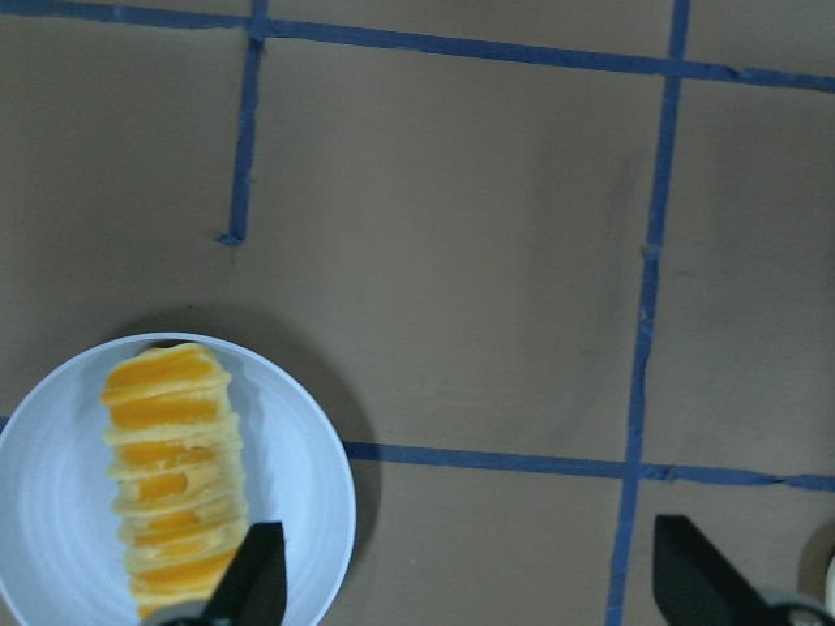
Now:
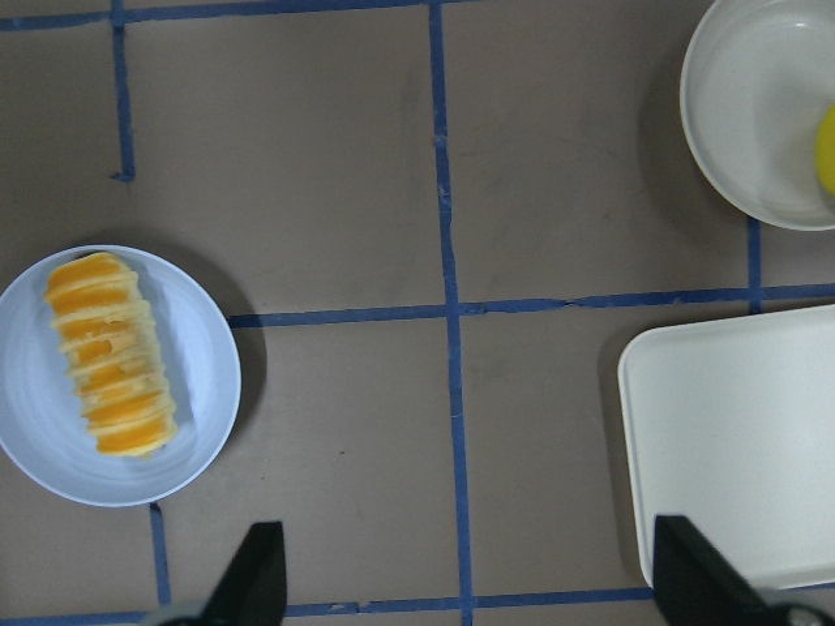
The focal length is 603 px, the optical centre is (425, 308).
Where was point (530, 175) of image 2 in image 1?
[754, 313]
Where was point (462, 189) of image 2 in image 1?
[668, 319]
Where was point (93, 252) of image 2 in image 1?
[178, 342]
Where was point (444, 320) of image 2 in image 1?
[619, 482]
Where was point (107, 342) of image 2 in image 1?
[183, 475]
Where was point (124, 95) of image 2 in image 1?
[245, 131]
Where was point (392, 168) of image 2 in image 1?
[582, 279]
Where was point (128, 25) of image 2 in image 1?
[270, 40]
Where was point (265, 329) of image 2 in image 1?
[385, 464]
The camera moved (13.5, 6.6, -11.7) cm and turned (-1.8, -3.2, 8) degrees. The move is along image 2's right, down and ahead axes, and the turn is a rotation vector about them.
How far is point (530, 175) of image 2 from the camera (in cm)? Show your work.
Match in image 1: (754, 313)
Lens distortion: small
With the camera's turn undone = (754, 313) rotated by (1.8, 3.2, -8) degrees = (796, 244)
Shift in x = 796 - 530 = 266 px
Pixels from centre = 796 - 425 = 371 px
Depth = (focal length × move right - pixels from centre × move ahead) / shift = (603 × 13.5 - 371 × (-11.7)) / 266 = (8140.5 - (-4340.7)) / 266 = 12481.2 / 266 = 46.9 cm
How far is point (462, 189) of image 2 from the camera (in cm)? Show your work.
Match in image 1: (668, 319)
Lens distortion: small
With the camera's turn undone = (668, 319) rotated by (1.8, 3.2, -8) degrees = (706, 263)
Shift in x = 706 - 462 = 244 px
Pixels from centre = 706 - 425 = 281 px
Depth = (focal length × move right - pixels from centre × move ahead) / shift = (603 × 13.5 - 281 × (-11.7)) / 244 = (8140.5 - (-3287.7)) / 244 = 11428.2 / 244 = 46.8 cm
